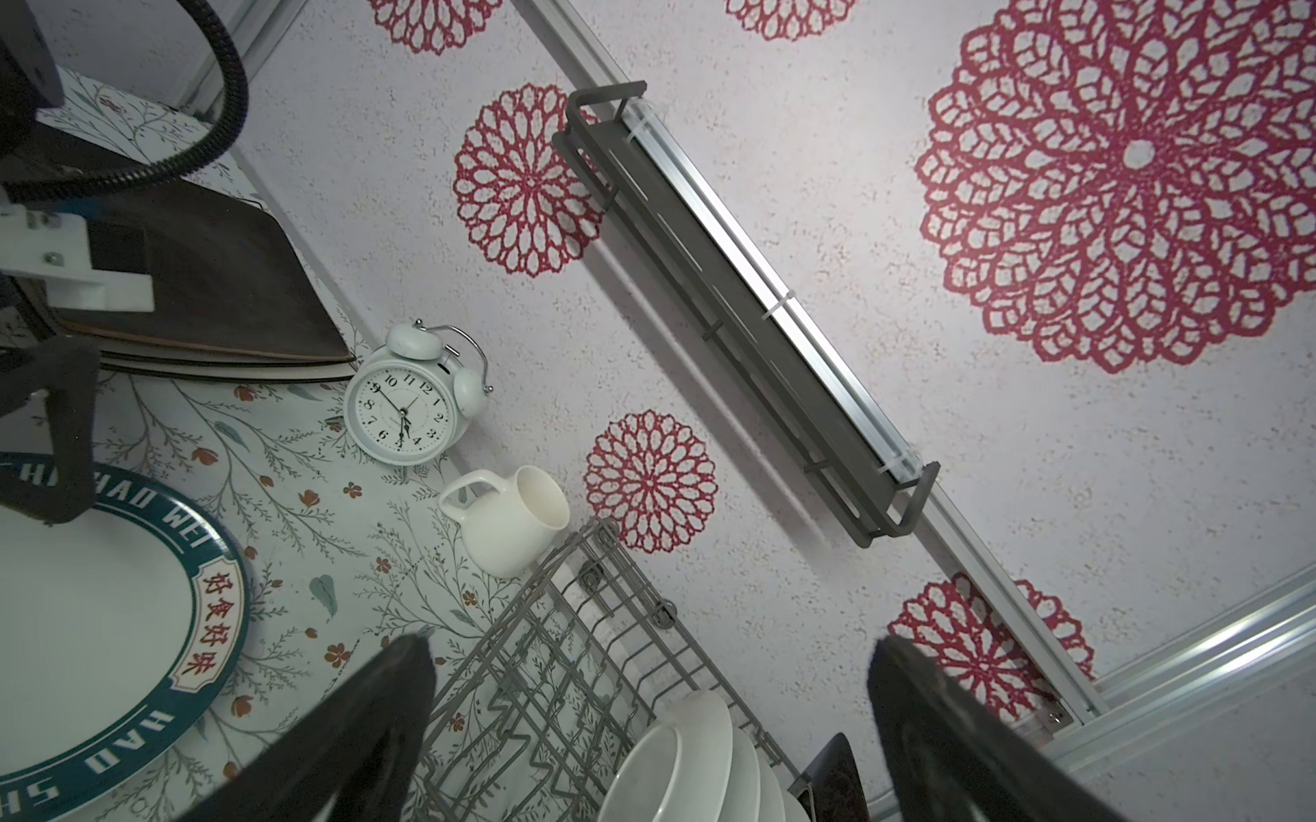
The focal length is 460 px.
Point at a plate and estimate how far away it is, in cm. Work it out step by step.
Location: (120, 586)
Opposite edges: (123, 469), (123, 780)
Size in the image = 780 - 469 = 311 px
True size ~ 16.4 cm
Depth = focal length * true size / size in the image = 460 * 16.4 / 311 = 24.3 cm
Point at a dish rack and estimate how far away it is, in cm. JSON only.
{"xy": [587, 655], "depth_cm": 54.9}
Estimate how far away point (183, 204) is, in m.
0.420
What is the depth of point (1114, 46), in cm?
42.8
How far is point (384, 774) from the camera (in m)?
0.081
